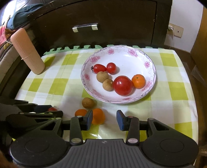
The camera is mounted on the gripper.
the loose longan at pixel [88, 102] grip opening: 3 centimeters
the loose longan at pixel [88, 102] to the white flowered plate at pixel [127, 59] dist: 17 centimeters
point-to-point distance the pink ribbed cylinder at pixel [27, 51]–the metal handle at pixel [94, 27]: 23 centimeters
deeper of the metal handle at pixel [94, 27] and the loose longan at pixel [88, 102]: the metal handle
